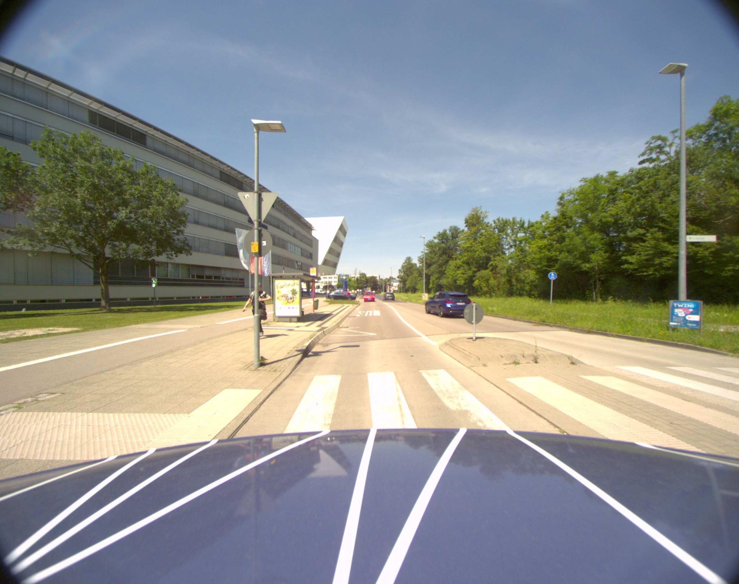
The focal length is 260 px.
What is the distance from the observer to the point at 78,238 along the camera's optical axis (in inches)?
571

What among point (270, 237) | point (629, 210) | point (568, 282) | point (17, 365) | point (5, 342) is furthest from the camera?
point (270, 237)

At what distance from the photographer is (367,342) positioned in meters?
9.18

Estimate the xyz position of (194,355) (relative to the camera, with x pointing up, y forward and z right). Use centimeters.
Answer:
(-160, 671, -437)

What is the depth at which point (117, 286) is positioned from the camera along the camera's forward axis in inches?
1017

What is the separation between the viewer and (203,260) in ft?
107

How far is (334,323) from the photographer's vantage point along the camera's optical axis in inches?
549

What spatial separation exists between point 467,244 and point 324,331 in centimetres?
4174

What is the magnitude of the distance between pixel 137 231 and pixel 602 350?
76.0 ft

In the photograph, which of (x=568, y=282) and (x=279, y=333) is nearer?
(x=279, y=333)

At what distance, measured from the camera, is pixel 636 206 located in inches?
680

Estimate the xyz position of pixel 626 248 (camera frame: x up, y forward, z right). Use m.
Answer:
(3.73, 22.58, 22.27)

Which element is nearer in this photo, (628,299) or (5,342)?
(5,342)

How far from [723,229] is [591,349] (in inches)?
549

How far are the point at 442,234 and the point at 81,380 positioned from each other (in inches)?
2537

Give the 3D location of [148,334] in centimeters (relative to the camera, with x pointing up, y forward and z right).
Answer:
(-154, 966, -795)

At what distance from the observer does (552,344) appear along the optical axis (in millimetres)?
8435

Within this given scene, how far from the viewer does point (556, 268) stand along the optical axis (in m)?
22.5

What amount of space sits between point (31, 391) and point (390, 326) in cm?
1108

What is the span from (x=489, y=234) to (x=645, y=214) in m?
23.9

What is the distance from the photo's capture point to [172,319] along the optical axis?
14.2 metres

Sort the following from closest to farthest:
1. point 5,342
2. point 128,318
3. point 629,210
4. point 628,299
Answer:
point 5,342 → point 128,318 → point 629,210 → point 628,299
